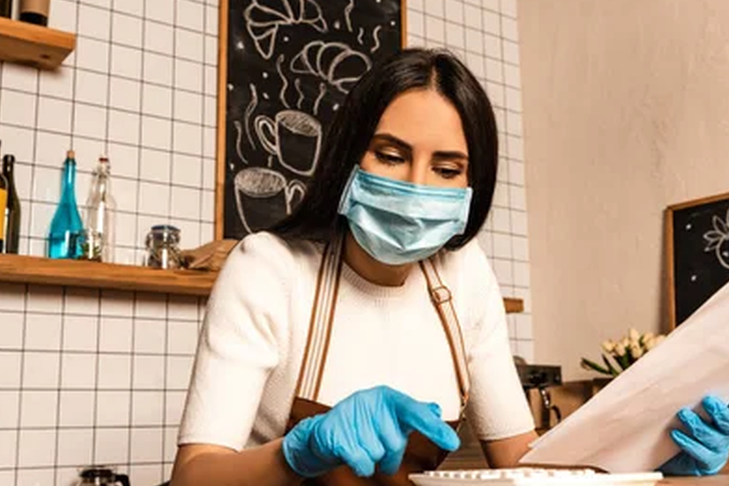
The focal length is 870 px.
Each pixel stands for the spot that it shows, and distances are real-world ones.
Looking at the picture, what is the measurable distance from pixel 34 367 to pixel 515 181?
70.3 inches

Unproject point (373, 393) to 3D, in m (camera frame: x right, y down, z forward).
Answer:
(0.01, 0.16, 0.90)

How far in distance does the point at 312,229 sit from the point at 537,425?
1.38 metres

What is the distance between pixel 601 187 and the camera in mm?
2816

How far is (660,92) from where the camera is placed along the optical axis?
2631mm

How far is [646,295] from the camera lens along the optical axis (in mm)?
2610

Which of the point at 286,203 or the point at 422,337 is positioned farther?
the point at 286,203

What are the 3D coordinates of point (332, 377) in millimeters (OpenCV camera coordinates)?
(-50, 210, 1357)

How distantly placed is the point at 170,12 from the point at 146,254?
28.0 inches

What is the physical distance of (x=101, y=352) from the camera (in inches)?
85.9

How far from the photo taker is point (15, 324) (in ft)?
6.81

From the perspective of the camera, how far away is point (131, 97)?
2339mm

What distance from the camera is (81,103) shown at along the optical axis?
226 centimetres

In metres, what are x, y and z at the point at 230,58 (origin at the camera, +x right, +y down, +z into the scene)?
(-0.40, -0.54, 2.55)

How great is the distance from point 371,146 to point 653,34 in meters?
1.64

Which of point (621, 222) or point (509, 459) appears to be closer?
point (509, 459)

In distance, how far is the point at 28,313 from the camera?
2095mm

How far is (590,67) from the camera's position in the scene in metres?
2.91

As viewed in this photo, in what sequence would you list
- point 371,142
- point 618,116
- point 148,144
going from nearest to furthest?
point 371,142, point 148,144, point 618,116

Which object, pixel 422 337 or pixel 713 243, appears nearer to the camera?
pixel 422 337

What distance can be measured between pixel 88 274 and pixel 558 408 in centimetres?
149

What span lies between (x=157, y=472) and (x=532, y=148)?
1733mm

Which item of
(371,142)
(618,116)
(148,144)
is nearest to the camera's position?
(371,142)
